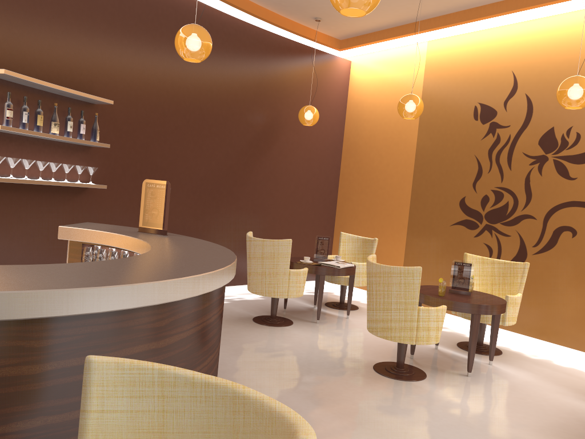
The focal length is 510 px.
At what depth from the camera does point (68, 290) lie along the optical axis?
181 centimetres

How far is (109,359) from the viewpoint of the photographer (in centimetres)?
140

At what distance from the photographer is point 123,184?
575 centimetres

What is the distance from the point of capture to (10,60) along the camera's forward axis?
4.37 metres

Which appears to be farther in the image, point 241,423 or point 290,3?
point 290,3

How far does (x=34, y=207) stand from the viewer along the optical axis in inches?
188

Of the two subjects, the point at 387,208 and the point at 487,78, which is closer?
the point at 487,78

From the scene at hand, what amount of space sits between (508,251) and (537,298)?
634mm

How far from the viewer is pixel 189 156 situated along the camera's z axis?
6518 mm

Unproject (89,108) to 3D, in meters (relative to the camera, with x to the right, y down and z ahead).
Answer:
(-2.10, -1.14, 5.24)

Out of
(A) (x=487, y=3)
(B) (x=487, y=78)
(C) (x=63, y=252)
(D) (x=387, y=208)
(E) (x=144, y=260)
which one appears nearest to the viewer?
(E) (x=144, y=260)

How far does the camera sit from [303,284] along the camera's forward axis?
5.75 metres

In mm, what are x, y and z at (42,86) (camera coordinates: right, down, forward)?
(-2221, -1180, 4501)

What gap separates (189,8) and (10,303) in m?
5.42

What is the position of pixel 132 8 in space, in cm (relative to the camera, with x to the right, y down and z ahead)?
(-176, -232, 558)

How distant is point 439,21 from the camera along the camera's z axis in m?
6.63

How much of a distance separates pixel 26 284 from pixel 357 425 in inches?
95.3

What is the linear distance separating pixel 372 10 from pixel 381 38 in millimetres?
5006

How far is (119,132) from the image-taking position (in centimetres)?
561

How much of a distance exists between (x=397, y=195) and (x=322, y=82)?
7.24 ft

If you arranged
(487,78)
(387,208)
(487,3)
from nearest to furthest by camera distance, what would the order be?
(487,3), (487,78), (387,208)

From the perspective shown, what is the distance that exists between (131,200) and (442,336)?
3.98 meters

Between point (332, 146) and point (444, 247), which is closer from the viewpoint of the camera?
point (444, 247)
